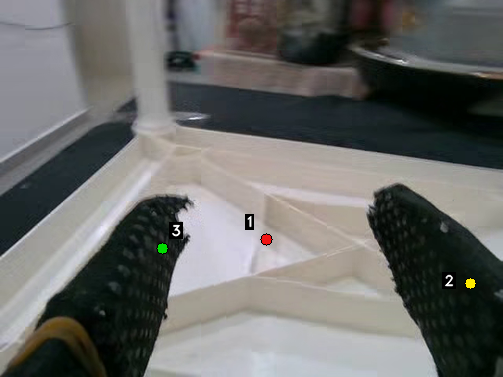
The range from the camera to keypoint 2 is 0.06 m.
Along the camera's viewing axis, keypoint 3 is 0.08 m out.
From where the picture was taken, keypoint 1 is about 0.25 m away.
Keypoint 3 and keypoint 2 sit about 0.07 m from each other.
